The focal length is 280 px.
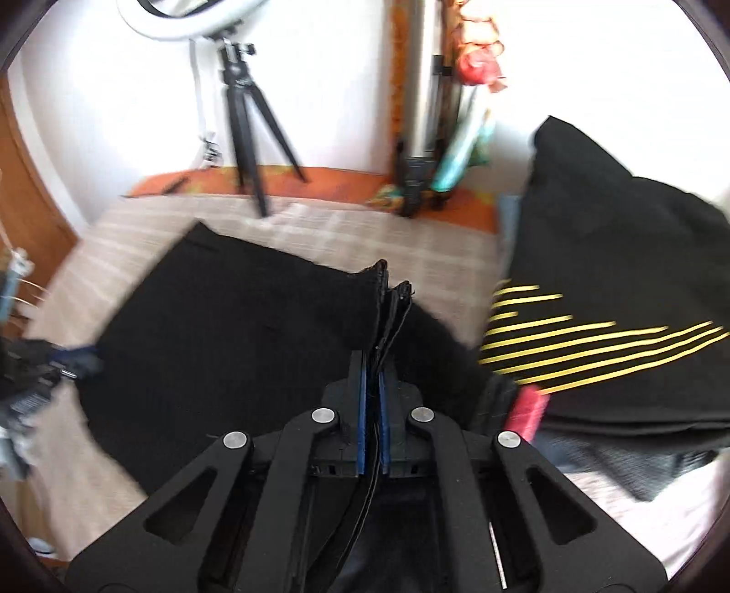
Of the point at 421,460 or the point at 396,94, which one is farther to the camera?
the point at 396,94

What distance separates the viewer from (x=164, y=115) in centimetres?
34.6

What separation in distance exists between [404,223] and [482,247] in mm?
70

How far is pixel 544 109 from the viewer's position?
0.665 ft

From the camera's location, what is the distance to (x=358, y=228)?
0.772 ft

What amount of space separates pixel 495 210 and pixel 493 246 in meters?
0.066

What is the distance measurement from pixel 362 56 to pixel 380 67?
0.024 metres

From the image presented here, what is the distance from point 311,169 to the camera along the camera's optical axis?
32.4 centimetres

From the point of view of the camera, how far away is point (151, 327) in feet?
0.595

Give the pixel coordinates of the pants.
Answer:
(227, 342)

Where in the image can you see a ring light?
(168, 23)

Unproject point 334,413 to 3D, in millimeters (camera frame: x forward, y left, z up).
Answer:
(78, 10, -37)

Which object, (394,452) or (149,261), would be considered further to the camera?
(149,261)

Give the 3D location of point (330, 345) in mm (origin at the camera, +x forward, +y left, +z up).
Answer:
(159, 21, -33)

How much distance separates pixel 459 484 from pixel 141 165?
0.780 meters

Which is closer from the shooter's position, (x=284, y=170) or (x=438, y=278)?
(x=438, y=278)

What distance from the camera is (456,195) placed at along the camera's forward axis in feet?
0.918

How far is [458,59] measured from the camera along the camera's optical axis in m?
0.161

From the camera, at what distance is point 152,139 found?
399mm
